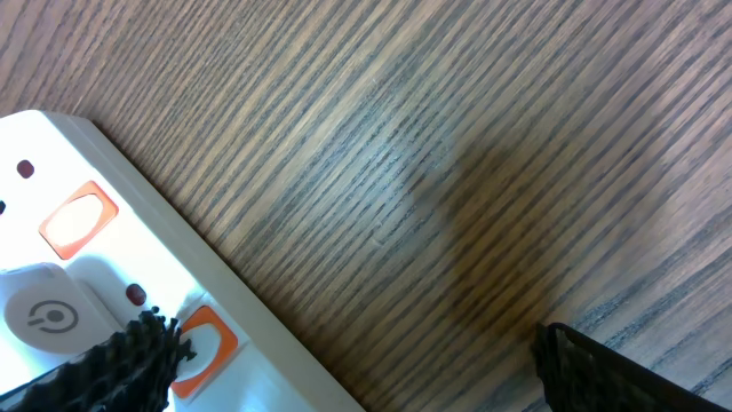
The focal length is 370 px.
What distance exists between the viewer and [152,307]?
0.106 meters

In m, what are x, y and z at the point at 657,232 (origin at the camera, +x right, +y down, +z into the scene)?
(0.077, 0.007, 0.096)

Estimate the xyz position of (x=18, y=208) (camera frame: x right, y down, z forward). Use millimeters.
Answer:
(-106, 1, 114)

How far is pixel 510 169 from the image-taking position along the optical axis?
4.10 inches

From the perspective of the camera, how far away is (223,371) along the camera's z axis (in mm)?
102

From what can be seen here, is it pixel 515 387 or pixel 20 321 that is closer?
pixel 20 321

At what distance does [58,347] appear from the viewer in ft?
0.267

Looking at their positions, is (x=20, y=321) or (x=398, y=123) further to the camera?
(x=398, y=123)

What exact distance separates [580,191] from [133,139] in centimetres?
14.8

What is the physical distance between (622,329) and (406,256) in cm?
6.1

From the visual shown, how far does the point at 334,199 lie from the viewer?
11.7cm

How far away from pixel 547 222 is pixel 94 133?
6.00 inches

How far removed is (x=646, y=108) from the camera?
0.096 meters

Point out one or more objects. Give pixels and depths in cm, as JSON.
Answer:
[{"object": "socket", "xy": [136, 252], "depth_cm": 11.0}]

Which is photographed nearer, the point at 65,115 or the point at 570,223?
the point at 570,223

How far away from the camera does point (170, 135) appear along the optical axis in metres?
0.131

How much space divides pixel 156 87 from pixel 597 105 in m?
0.141

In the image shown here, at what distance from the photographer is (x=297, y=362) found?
11.0cm
